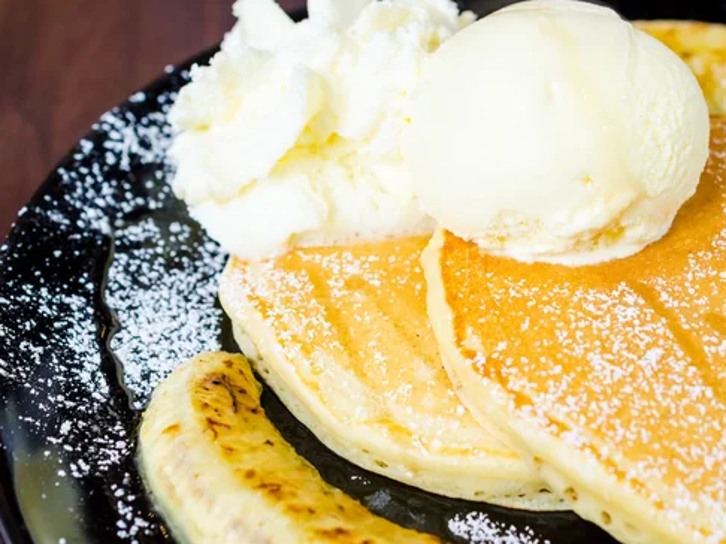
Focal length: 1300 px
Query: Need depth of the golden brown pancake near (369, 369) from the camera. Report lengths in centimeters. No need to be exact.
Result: 26 centimeters
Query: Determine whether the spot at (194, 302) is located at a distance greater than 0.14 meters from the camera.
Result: yes
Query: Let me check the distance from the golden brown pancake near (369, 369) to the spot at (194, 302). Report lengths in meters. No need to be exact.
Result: 0.06 meters
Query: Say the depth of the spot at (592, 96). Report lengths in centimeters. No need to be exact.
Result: 26 centimeters
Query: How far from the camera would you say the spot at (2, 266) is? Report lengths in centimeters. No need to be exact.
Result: 29 centimeters
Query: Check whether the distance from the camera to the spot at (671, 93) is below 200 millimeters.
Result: no
